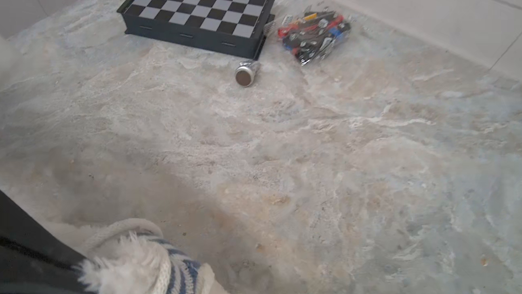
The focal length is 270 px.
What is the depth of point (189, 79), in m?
0.432
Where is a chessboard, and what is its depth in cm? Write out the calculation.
Position in the image: (208, 15)
Endpoints: (123, 2), (264, 25)
Span in pixels = √((264 − 123)² + (25 − 2)²) = 143 px
True span ≈ 24.9 cm
Depth = focal length × true span / span in pixels = 270 × 24.9 / 143 = 47.0 cm
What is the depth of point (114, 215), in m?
0.326
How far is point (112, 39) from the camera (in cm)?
48.5
